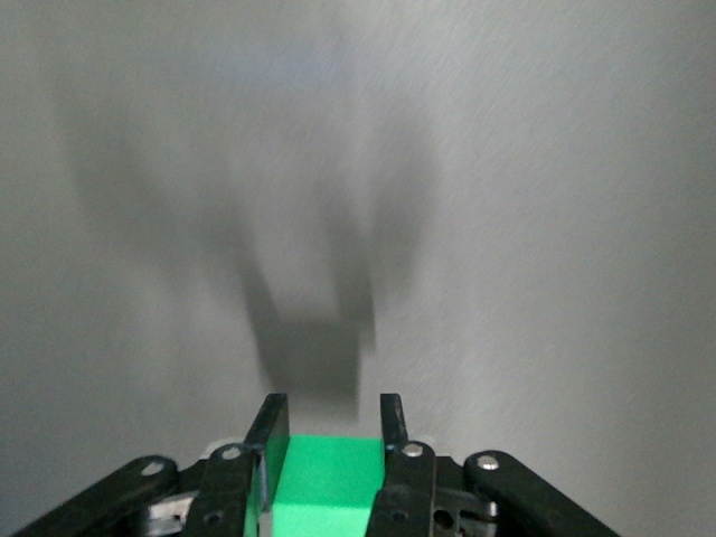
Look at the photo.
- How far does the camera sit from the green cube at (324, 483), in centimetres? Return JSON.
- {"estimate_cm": 13.0}
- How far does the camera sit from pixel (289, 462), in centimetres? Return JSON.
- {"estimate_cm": 13.8}
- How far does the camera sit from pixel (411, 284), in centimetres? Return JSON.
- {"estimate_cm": 18.2}
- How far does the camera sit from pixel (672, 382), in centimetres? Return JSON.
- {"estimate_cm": 19.2}
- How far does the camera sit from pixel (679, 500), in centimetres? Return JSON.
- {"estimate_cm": 20.8}
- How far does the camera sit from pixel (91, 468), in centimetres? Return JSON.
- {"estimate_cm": 21.2}
